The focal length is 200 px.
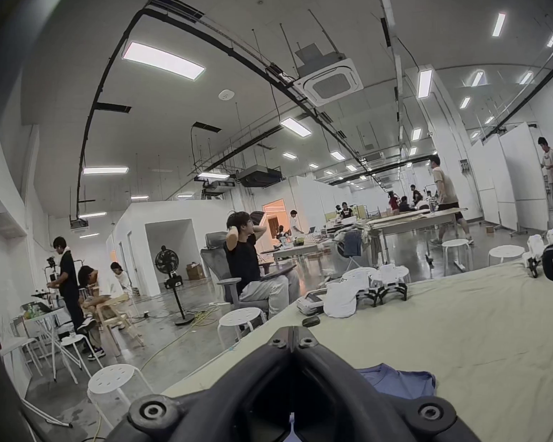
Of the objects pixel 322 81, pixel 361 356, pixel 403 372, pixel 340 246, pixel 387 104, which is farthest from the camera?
pixel 387 104

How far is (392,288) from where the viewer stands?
0.872 meters

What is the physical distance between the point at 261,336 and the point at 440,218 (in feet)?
7.344

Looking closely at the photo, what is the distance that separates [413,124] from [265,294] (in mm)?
7474

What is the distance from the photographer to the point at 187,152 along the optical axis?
7.474m

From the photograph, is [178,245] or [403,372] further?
[178,245]

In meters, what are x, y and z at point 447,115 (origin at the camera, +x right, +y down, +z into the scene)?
(4.921, -3.305, 4.002)

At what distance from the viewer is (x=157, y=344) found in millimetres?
1892

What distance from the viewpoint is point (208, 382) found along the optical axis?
540 mm

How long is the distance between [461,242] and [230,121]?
22.887 feet

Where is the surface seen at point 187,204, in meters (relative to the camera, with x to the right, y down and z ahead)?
(-3.347, -0.658, 7.158)

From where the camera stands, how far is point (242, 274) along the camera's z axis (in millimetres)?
1748

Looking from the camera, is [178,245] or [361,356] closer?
[361,356]

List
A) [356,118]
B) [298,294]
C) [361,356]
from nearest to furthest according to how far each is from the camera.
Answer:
[361,356]
[298,294]
[356,118]

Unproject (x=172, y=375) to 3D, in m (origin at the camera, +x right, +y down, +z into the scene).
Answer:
(-0.905, 1.254, 1.208)

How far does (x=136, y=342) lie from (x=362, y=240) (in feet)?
10.721

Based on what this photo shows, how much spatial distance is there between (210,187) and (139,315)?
5.516 metres

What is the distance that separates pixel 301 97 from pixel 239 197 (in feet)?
16.361

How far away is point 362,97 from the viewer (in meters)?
5.671

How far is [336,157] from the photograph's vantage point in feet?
24.387

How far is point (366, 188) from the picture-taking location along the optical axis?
7.231 meters

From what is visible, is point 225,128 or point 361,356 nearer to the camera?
point 361,356

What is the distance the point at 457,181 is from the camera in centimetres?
410.9
